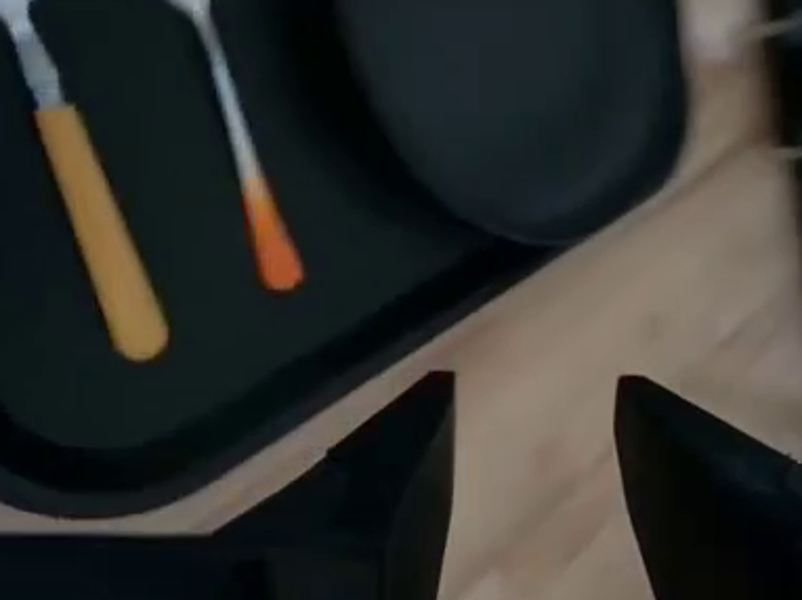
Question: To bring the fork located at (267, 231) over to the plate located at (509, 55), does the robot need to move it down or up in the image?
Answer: up

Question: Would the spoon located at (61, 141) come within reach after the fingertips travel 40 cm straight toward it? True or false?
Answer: True

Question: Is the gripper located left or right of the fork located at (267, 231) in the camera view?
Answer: right

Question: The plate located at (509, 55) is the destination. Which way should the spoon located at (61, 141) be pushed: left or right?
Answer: right

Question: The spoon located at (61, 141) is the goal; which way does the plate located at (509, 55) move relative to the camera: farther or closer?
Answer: closer

